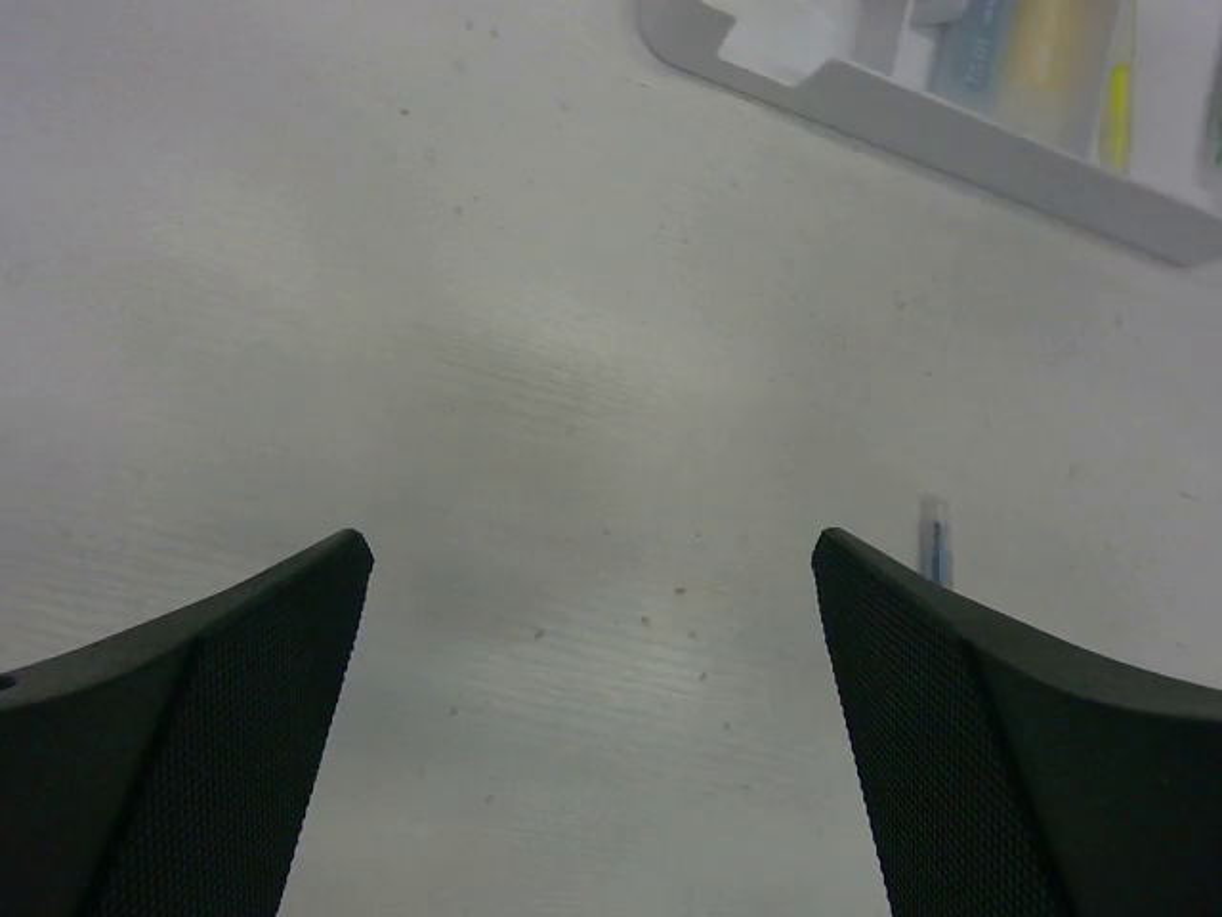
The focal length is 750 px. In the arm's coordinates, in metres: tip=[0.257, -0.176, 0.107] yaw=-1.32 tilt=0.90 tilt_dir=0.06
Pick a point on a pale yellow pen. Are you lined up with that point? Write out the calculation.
Pale yellow pen: pixel (1117, 106)
Spot straight below the gripper: (522, 551)
Error right in the image ≈ 0.233 m
Error up in the image ≈ 0.173 m
Image right, in the arm's axes = (cos(yaw), sin(yaw)) = (cos(-1.32), sin(-1.32)) = (0.248, -0.969)
Image up, in the arm's axes = (-sin(yaw), cos(yaw)) = (0.969, 0.248)
Move = error right × image right + error up × image up = 0.233 × (0.248, -0.969) + 0.173 × (0.969, 0.248) = (0.225, -0.183) m
Goal = tip + move = (0.257, -0.176) + (0.225, -0.183) = (0.482, -0.359) m
Distance to move = √(0.225² + (-0.183)²) = 0.290 m
Lined up (within 0.02 m)? 0.290 ≥ 0.02, so no
